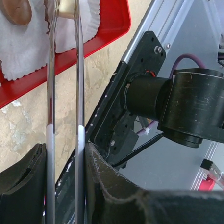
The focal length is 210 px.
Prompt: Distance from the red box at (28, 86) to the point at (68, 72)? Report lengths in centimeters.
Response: 9.9 cm

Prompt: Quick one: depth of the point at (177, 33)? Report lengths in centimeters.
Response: 41.8 cm

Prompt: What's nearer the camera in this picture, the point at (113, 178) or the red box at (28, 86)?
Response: The point at (113, 178)

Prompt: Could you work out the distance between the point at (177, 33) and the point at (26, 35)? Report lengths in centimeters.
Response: 31.0 cm

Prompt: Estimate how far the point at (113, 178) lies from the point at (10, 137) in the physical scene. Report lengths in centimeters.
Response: 17.6 cm

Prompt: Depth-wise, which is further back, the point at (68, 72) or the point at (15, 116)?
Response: The point at (68, 72)

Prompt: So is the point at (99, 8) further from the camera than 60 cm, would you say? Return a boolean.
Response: False

